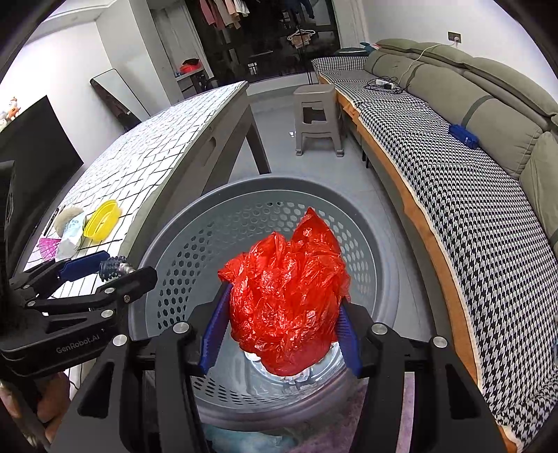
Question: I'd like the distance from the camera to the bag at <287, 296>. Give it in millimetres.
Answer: The bag at <287, 296> sits about 90 mm away.

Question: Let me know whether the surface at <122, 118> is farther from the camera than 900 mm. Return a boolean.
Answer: true

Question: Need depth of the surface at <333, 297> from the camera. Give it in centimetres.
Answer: The surface at <333, 297> sits about 9.2 cm away.

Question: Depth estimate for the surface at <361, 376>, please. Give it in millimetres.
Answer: Around 58 mm.

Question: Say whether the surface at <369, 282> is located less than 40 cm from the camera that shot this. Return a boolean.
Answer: true

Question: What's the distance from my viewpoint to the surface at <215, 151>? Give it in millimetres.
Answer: About 455 mm from the camera.

